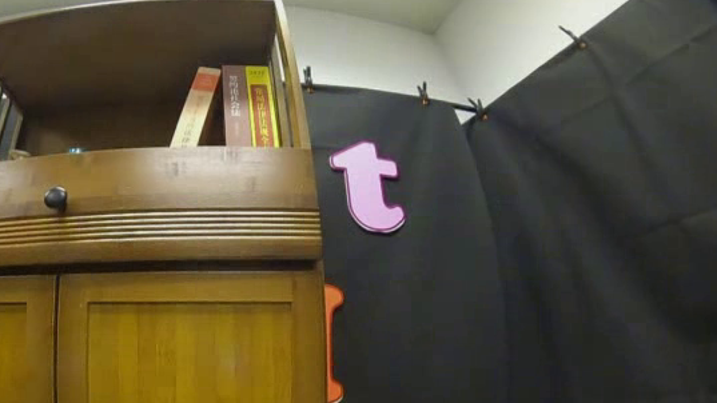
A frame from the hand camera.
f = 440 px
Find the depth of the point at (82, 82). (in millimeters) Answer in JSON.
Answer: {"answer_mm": 776}
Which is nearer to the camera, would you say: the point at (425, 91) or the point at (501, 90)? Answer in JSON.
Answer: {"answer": "point at (425, 91)"}
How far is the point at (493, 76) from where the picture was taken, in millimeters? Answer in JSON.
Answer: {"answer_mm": 1882}
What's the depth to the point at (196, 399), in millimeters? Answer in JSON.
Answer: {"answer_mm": 350}
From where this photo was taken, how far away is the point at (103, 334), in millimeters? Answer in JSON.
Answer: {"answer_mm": 348}
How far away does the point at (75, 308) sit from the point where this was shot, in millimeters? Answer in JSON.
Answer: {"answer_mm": 348}
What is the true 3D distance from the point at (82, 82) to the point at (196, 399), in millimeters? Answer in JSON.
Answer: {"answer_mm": 813}
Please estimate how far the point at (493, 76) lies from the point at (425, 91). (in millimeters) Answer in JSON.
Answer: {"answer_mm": 662}
